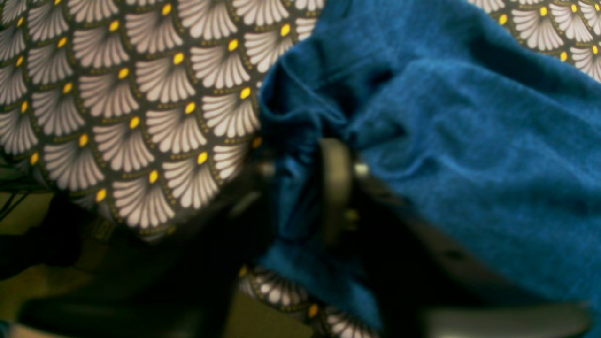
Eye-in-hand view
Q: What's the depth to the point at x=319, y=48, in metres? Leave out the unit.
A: 0.113
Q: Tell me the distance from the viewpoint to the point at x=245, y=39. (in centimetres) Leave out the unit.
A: 13.2
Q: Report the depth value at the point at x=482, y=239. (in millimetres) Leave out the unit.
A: 107
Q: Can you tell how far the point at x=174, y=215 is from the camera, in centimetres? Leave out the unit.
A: 12.4
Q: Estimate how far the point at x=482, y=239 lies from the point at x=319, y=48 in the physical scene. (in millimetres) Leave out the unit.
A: 108
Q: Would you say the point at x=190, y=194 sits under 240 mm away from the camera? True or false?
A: True.
